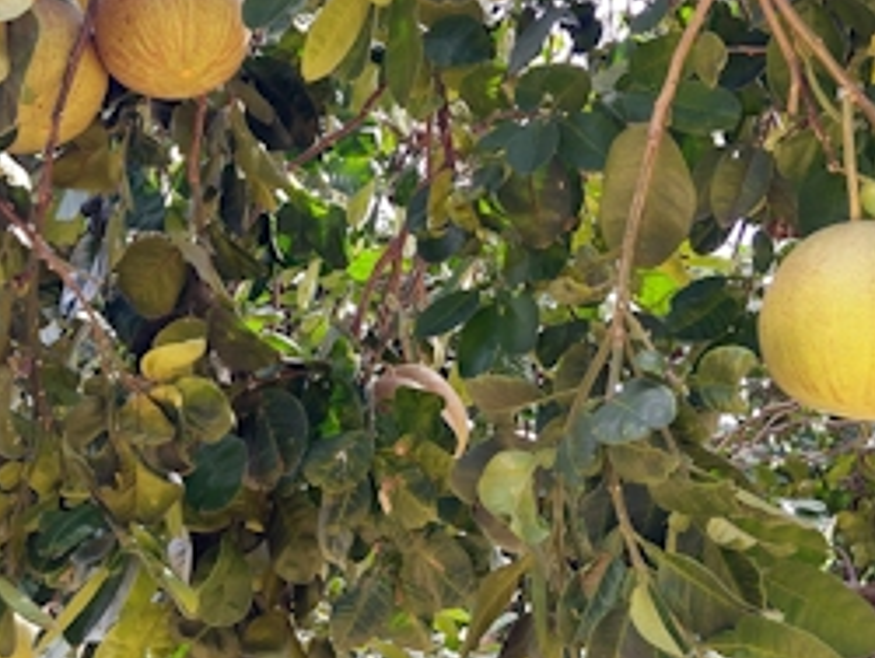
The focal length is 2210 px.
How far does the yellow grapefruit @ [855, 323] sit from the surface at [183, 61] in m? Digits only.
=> 0.60
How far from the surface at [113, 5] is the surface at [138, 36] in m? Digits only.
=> 0.04
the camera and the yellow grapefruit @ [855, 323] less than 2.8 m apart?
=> Yes.
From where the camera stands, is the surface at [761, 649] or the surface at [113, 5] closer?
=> surface at [761, 649]
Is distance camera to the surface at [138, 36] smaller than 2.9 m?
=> Yes.
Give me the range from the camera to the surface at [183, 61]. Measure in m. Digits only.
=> 1.78
